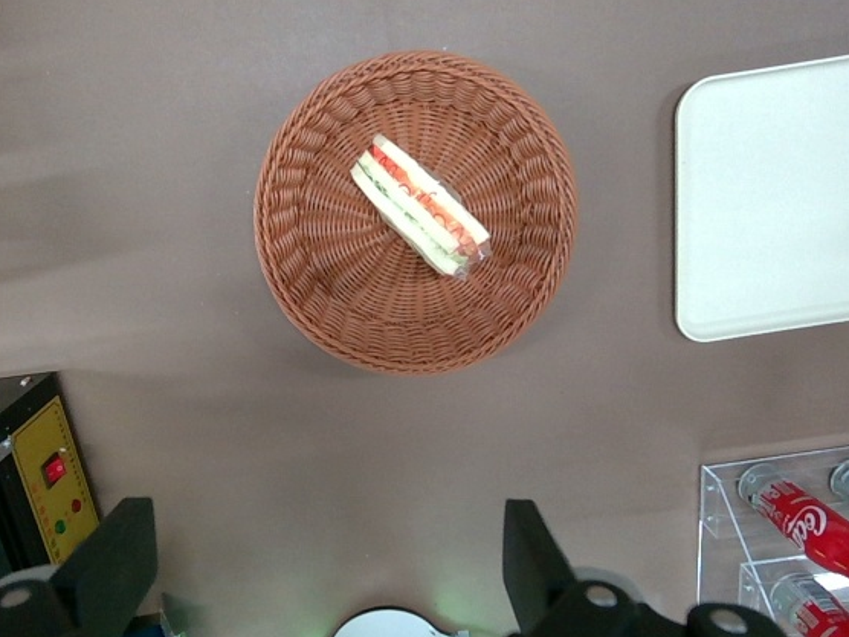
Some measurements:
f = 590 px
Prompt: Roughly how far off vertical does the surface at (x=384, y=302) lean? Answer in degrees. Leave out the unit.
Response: 88

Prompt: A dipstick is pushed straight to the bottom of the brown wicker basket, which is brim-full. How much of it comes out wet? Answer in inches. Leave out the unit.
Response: 1.9

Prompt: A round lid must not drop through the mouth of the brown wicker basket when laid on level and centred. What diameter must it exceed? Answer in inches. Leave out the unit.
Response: 10.8

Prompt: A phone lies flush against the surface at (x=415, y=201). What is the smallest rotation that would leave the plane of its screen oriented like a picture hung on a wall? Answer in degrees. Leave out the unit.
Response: 49

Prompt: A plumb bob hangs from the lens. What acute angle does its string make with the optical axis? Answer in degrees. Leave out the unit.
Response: 18

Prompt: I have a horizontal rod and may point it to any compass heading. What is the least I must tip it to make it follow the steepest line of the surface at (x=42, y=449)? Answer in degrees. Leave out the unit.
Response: 88

